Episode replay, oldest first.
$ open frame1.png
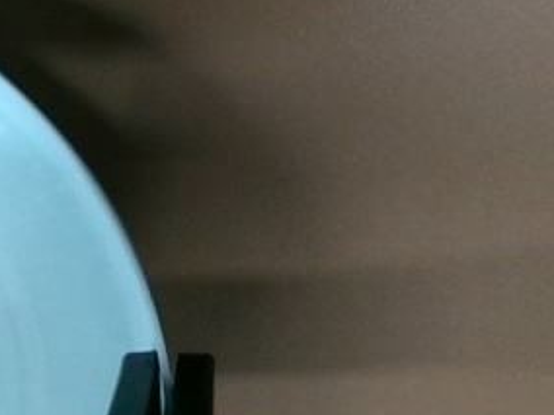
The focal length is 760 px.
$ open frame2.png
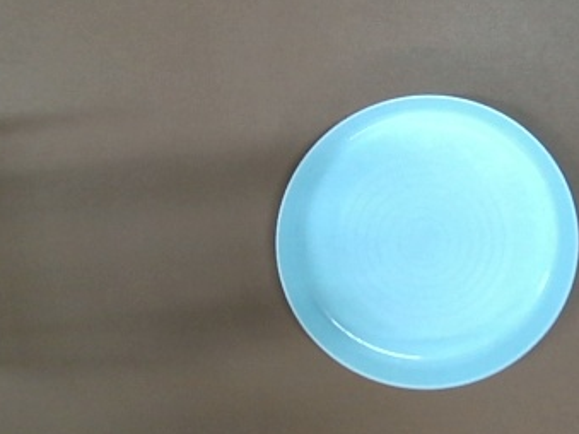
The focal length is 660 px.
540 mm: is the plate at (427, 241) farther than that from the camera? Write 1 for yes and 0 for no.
0

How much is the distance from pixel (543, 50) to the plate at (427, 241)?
134 mm

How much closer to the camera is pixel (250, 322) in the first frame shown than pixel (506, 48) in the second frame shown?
196 mm

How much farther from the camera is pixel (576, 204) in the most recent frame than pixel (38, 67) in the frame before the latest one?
228 mm

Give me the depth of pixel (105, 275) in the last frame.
452 mm

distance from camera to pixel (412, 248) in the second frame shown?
414 mm

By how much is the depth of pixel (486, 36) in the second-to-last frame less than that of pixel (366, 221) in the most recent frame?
249 mm

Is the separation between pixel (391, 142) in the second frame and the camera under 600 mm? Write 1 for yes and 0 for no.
1

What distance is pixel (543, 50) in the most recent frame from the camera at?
383 mm

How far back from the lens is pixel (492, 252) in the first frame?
185 mm

